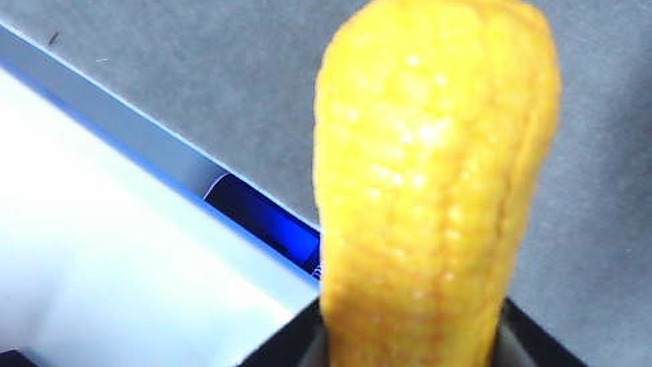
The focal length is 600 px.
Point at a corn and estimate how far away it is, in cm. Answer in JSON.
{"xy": [427, 237], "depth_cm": 9.6}
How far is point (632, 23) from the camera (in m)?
0.32
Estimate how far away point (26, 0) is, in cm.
35.5
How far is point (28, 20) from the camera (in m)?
0.35
